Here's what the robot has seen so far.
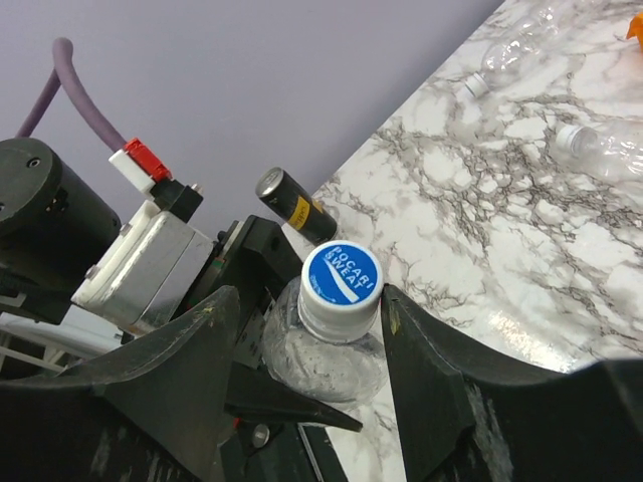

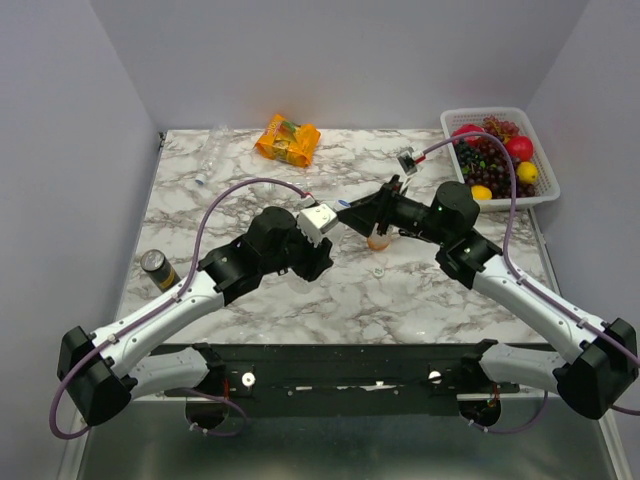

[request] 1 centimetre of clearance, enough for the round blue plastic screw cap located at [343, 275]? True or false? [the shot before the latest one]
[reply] False.
